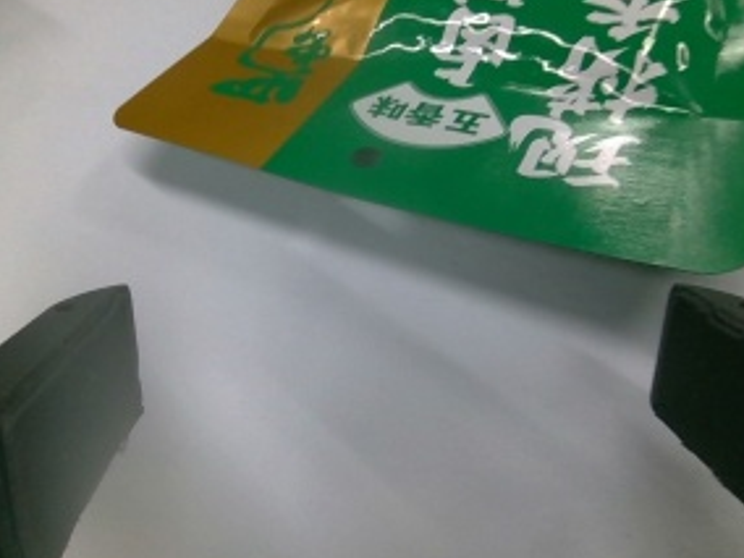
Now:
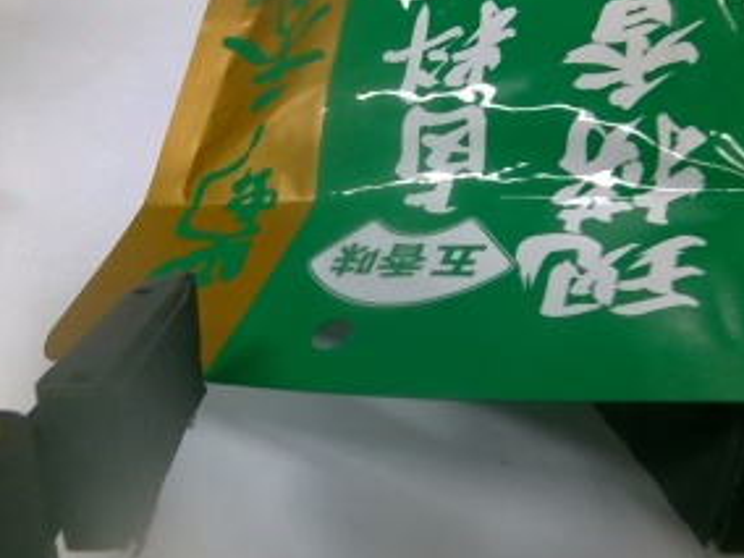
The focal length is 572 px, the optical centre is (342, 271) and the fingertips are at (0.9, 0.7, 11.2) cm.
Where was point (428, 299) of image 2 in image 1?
[439, 146]
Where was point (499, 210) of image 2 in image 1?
[505, 92]
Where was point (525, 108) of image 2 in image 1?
[545, 26]
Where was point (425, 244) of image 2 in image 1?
[444, 106]
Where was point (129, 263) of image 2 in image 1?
[192, 74]
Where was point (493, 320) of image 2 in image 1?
[483, 170]
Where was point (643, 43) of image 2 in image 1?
[643, 1]
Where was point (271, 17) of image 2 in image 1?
out of view
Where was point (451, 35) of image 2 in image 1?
out of view
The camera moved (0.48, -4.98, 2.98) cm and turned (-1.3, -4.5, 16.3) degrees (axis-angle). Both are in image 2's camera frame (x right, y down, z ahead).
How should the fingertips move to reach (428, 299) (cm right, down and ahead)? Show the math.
In image 1: (439, 146)
Lens distortion: small
With the camera's turn undone = (439, 146) rotated by (1.3, 4.5, -16.3) degrees = (444, 102)
Shift in y = 102 − 299 = -197 px
Pixels from centre = 102 − 271 = -169 px
Depth = (focal length × move down − pixels from centre × move ahead) ÷ shift = (572 × (-4.98) − (-169) × 2.98) ÷ (-197) = (-2848.56 − (-503.62)) ÷ (-197) = -2344.94 ÷ (-197) = 11.9 cm
Right of the camera = (x − centre x) × depth ÷ focal length = (428 − 342) × 11.9 ÷ 572 = 1.8 cm
Down from the camera = (y − centre y) × depth ÷ focal length = (299 − 271) × 11.9 ÷ 572 = 0.6 cm
From the fingertips = (right, down, depth) − fingertips = (1.8, 0.6, 11.9) − (0.9, 0.7, 11.2) = (0.9, -0.1, 0.7) cm
Is that point where the fingertips would close? maybe
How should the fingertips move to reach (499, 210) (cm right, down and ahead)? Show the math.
In image 1: (505, 92)
Lens distortion: small
With the camera's turn undone = (505, 92) rotated by (1.3, 4.5, -16.3) degrees = (495, 27)
Shift in y = 27 − 210 = -183 px
Pixels from centre = 27 − 271 = -244 px
Depth = (focal length × move down − pixels from centre × move ahead) ÷ shift = (572 × (-4.98) − (-244) × 2.98) ÷ (-183) = (-2848.56 − (-727.12)) ÷ (-183) = -2121.44 ÷ (-183) = 11.6 cm
Right of the camera = (x − centre x) × depth ÷ focal length = (499 − 342) × 11.6 ÷ 572 = 3.2 cm
Down from the camera = (y − centre y) × depth ÷ focal length = (210 − 271) × 11.6 ÷ 572 = -1.2 cm
From the fingertips = (right, down, depth) − fingertips = (3.2, -1.2, 11.6) − (0.9, 0.7, 11.2) = (2.3, -1.9, 0.4) cm
Is that point where the fingertips would close? maybe
